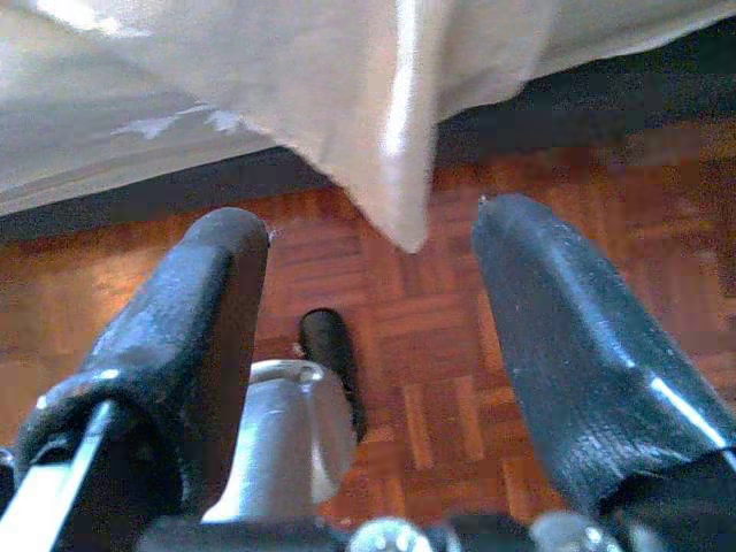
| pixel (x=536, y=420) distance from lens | 7.4 cm |
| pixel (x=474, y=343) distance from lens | 66.5 cm |
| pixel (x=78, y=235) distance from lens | 66.5 cm |
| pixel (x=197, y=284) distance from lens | 6.5 cm |
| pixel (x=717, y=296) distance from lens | 65.6 cm |
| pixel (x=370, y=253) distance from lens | 65.4 cm |
